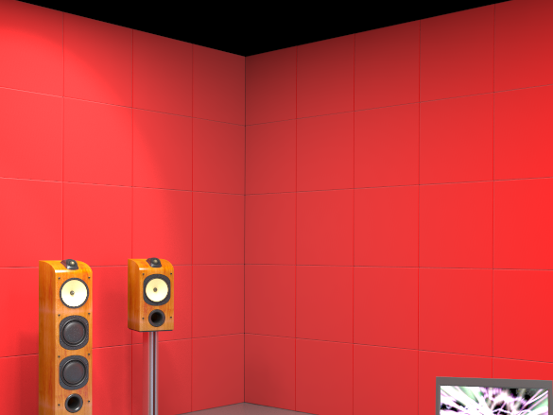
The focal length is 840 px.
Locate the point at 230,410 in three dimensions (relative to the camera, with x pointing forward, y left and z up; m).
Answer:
(5.69, 0.32, -1.39)

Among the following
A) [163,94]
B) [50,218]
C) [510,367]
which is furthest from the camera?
[163,94]

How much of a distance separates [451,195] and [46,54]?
249cm

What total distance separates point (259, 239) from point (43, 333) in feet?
6.30

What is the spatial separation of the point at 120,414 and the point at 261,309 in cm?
126

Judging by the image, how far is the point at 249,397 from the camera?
598 cm

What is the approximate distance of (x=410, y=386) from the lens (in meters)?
5.03

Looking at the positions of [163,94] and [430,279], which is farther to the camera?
[163,94]

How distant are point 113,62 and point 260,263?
1700 mm

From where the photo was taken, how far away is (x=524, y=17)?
4.64 m

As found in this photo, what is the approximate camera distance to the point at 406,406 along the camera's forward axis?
16.6 ft

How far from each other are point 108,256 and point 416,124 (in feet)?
6.75

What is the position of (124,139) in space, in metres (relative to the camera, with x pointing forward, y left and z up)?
(5.33, 0.95, 0.42)

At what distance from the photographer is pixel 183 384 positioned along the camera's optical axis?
18.4 feet

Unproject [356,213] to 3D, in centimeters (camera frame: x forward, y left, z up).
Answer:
(538, -52, -4)

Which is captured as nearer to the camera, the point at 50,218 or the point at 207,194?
the point at 50,218

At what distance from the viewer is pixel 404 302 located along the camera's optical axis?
5096 millimetres

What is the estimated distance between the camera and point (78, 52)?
511cm

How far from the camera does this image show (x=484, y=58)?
4795 mm

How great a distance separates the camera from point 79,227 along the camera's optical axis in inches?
199

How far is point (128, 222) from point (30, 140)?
0.82 m

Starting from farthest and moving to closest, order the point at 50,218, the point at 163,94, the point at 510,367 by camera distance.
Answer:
the point at 163,94
the point at 50,218
the point at 510,367

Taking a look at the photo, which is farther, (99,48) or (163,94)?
(163,94)
